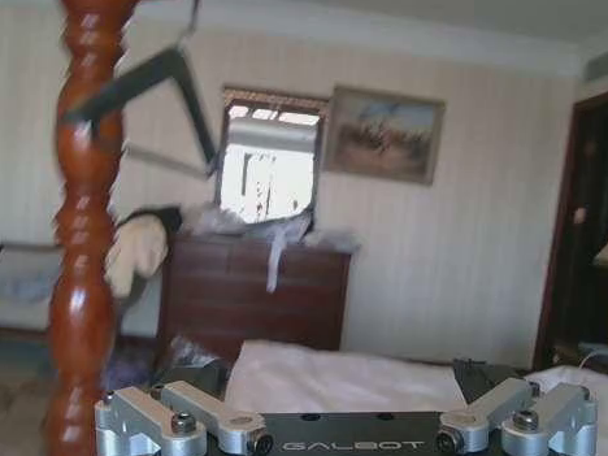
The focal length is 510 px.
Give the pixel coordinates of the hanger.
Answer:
[152, 81]

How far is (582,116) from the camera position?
3.664 metres

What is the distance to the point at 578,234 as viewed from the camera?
366.9 centimetres

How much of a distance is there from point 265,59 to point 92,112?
3269 millimetres

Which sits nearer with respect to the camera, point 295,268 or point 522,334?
point 295,268

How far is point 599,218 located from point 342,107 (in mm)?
2028

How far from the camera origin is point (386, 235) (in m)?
3.773

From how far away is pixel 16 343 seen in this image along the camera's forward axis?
3.392 metres

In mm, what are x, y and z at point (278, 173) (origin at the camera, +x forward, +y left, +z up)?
(3650, 177, 384)

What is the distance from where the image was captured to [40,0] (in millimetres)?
3569

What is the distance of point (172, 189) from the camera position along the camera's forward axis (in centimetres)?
365.7

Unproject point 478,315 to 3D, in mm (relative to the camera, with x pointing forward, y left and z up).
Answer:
(3840, -1331, -663)

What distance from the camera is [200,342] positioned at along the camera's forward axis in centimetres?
322.0

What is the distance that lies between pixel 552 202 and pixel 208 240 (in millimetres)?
2568

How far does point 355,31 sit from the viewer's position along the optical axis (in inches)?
145.43

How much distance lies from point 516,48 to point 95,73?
3797 mm
